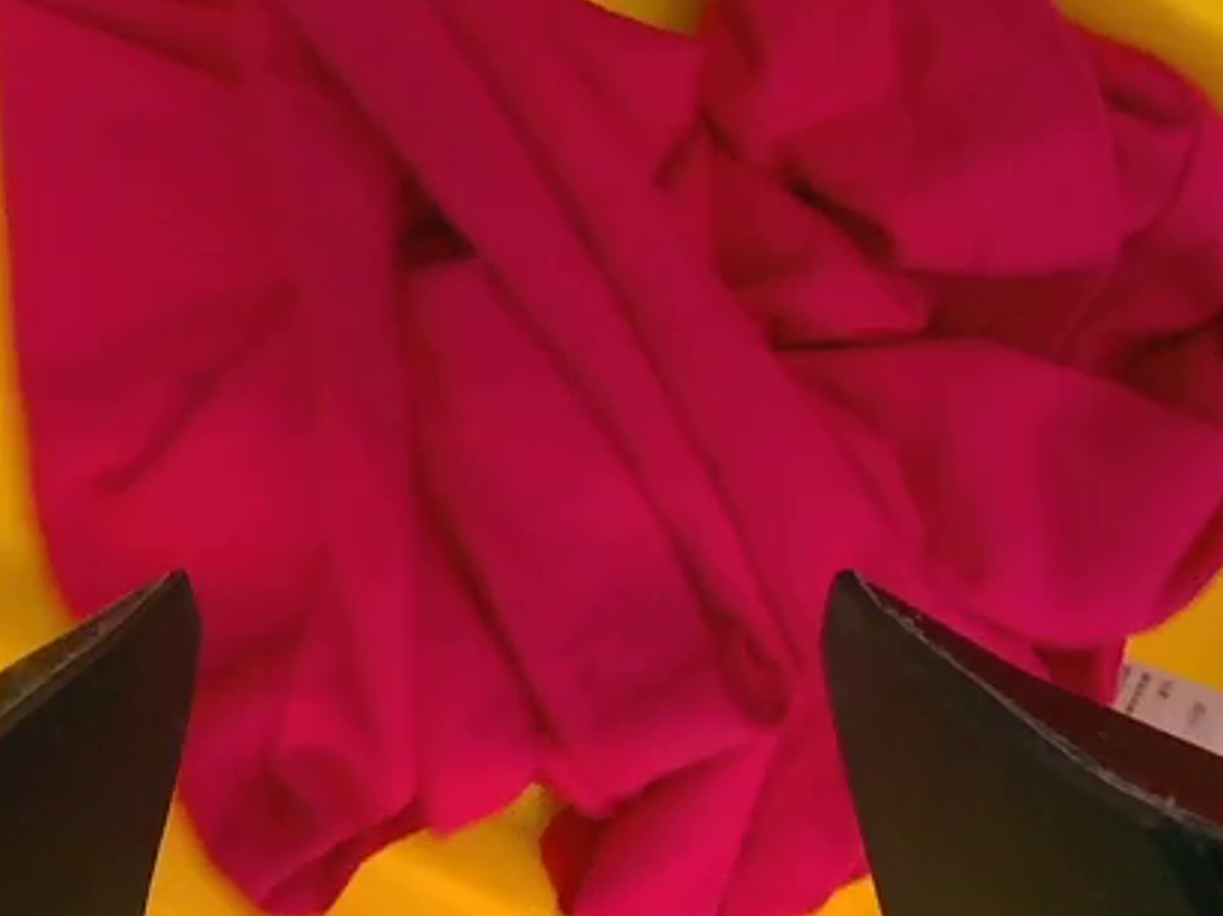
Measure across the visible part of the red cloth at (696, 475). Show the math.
Physical span: about 18.9 cm
Edge pixels: (592, 7), (794, 915)
Span in pixels = sqrt((794 - 592)^2 + (915 - 7)^2) = 930 px
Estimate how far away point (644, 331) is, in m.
0.204
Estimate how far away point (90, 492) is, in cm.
24.2
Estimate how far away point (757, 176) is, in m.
0.216
